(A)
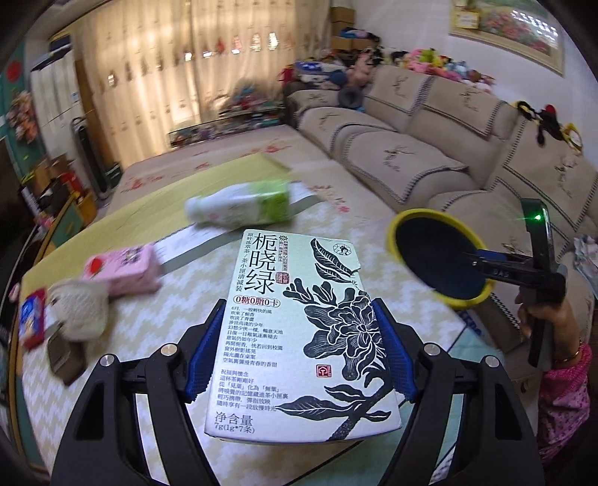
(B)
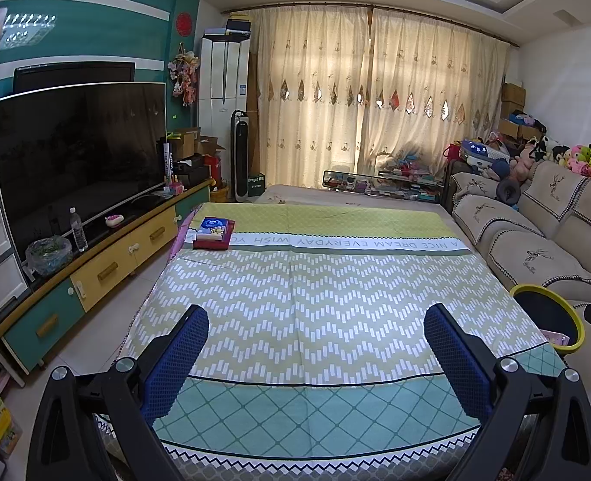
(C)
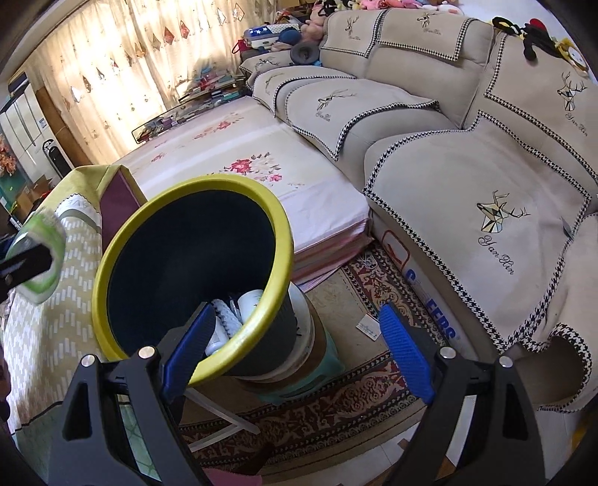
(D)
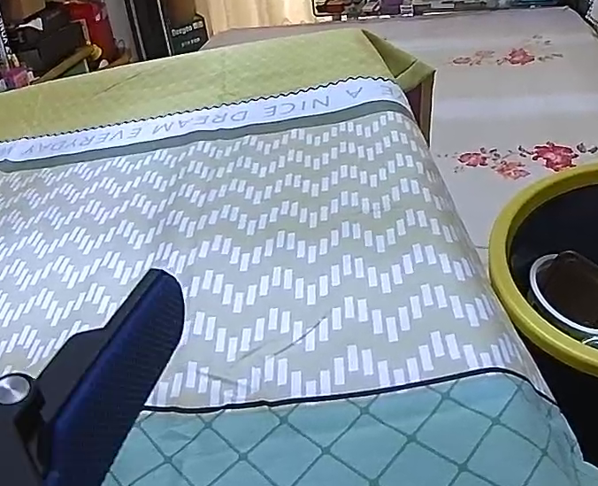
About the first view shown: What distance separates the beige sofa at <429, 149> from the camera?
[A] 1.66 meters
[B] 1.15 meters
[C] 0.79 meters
[B]
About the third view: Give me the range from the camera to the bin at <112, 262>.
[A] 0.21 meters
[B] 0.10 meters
[A]
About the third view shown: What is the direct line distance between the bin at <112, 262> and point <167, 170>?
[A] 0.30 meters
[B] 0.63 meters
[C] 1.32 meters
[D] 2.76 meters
[C]
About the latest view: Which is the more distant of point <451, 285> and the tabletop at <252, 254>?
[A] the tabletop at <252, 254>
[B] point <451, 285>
[A]
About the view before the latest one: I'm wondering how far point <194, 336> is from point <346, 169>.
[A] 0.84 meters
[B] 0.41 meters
[A]
